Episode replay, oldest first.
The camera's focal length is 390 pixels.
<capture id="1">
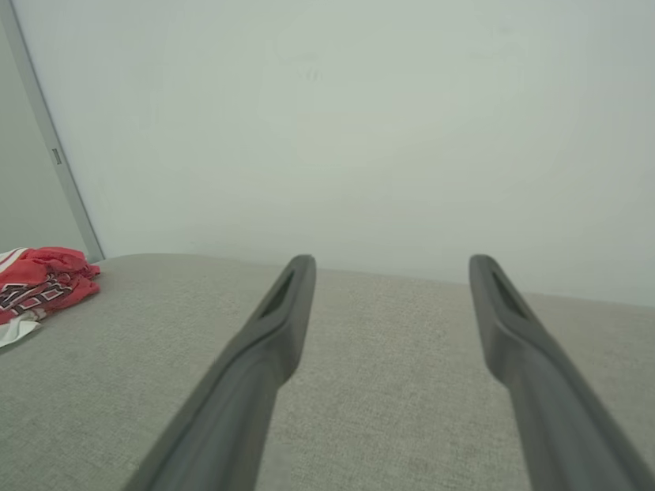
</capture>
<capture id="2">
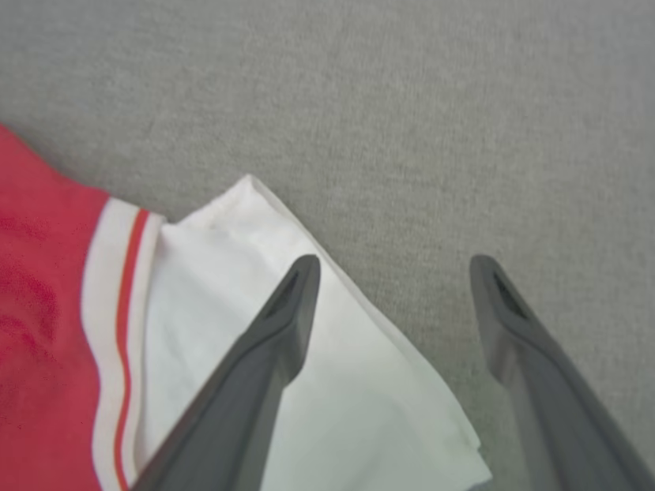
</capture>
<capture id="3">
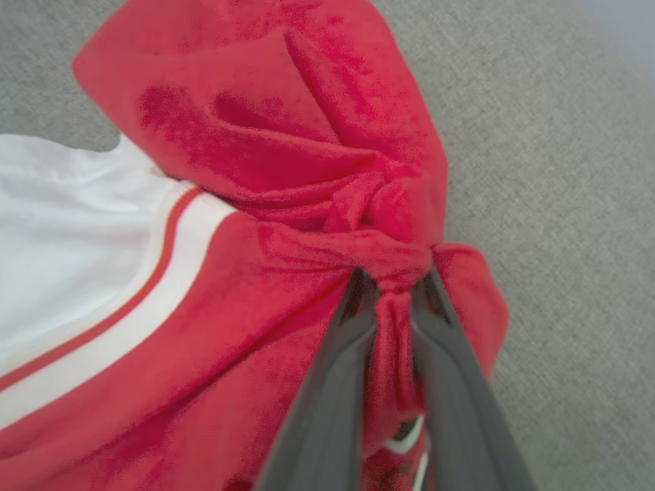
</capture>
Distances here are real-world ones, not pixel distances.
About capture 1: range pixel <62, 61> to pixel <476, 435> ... 1.077 m
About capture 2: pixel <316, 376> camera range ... 0.147 m
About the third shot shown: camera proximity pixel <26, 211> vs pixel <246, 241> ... pixel <246, 241>
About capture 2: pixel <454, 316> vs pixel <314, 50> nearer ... pixel <454, 316>
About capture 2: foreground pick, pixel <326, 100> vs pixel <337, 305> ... pixel <337, 305>
